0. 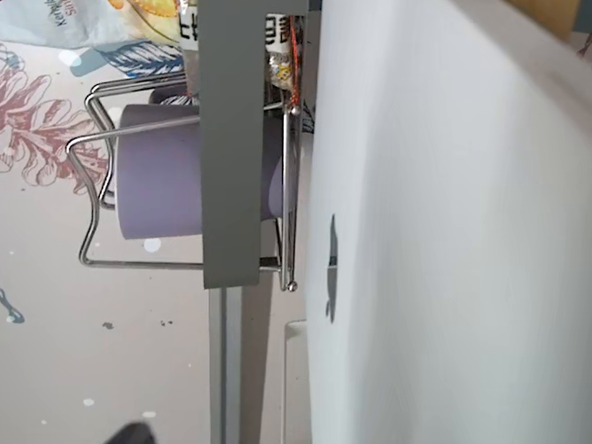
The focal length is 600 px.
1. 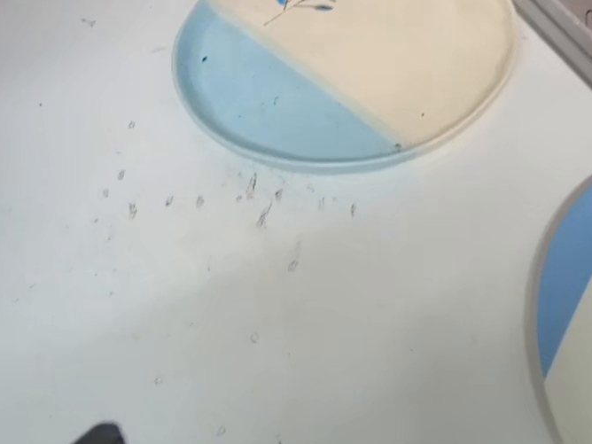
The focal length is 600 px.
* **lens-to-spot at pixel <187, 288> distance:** 0.30 metres
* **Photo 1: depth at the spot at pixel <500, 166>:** 0.31 metres
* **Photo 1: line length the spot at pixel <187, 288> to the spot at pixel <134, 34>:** 0.19 metres
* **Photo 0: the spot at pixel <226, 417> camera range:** 0.71 metres
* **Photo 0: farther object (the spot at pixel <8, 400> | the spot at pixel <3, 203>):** the spot at pixel <8, 400>
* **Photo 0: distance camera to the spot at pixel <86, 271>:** 0.63 metres
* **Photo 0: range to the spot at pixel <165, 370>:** 0.70 metres
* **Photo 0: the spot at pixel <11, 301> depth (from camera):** 0.65 metres
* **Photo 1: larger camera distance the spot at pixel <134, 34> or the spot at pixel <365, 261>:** the spot at pixel <134, 34>
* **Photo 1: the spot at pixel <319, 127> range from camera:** 0.34 metres
